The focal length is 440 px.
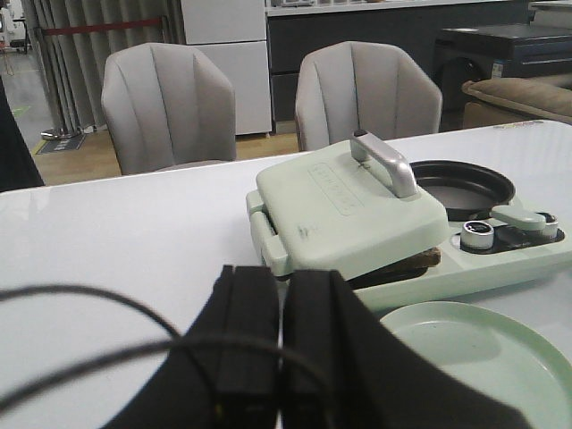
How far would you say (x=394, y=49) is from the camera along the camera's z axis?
1438 millimetres

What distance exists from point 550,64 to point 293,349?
7.508 feet

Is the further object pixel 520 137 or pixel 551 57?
pixel 551 57

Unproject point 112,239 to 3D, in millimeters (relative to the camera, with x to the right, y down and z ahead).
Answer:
(-266, 68, 670)

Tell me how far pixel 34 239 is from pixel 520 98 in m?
1.654

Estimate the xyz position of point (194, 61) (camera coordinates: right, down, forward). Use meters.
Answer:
(-0.354, -0.511, 1.685)

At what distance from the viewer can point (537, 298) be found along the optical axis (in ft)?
1.639

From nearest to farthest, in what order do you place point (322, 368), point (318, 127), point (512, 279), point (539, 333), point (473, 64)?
point (322, 368) < point (539, 333) < point (512, 279) < point (318, 127) < point (473, 64)

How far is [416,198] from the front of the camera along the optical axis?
1.491 ft

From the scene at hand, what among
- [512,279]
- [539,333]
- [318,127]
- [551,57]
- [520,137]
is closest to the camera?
[539,333]

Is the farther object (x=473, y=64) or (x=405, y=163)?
(x=473, y=64)

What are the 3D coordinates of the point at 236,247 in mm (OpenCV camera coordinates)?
(-73, 76, 632)

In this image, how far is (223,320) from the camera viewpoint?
0.086 metres

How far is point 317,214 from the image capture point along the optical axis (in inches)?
18.82

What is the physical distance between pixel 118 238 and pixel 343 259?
0.402 metres

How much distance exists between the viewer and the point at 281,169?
1.984 ft

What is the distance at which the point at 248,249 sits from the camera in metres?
0.623

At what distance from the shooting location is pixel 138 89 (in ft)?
5.331

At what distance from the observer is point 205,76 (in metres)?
1.674

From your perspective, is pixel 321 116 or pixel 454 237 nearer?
pixel 454 237

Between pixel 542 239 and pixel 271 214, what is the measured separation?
0.310 metres

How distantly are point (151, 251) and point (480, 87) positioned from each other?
163.7 cm
